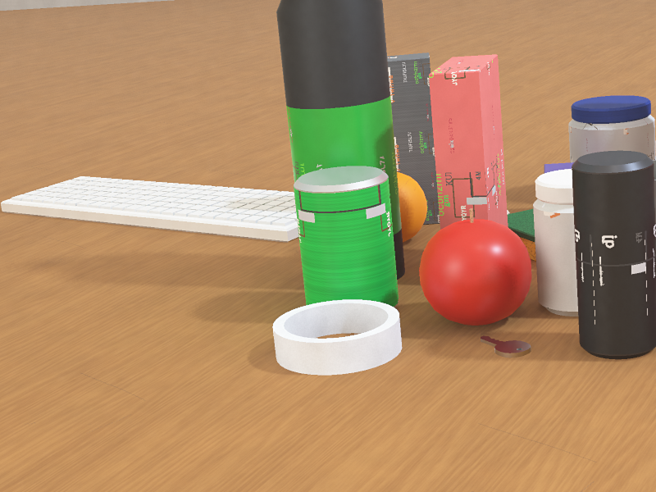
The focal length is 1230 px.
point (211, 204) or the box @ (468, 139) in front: The box @ (468, 139)
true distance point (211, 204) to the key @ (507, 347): 53.3 cm
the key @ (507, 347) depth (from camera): 86.4 cm
